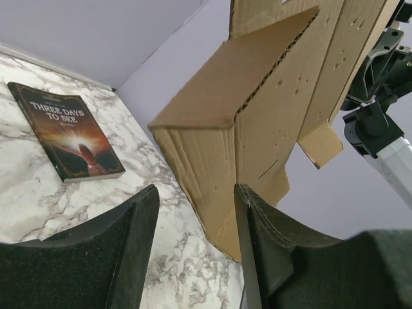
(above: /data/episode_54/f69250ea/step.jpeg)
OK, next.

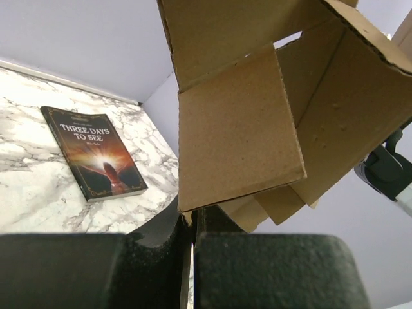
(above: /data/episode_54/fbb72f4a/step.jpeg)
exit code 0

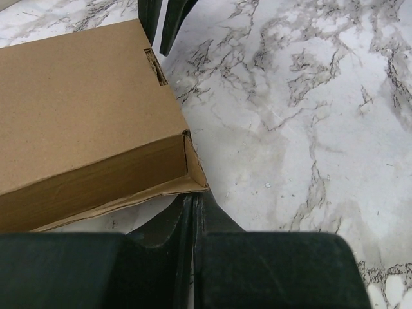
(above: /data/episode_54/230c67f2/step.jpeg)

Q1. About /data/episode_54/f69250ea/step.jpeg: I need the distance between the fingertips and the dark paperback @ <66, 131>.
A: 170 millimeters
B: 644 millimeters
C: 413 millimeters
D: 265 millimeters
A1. C

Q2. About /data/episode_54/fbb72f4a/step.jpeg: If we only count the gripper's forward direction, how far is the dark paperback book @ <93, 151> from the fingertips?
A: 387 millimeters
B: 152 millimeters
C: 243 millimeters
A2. C

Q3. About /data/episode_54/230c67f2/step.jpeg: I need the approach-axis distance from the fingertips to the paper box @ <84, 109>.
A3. 15 millimeters

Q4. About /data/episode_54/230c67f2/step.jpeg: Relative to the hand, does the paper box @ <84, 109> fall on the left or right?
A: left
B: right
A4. A

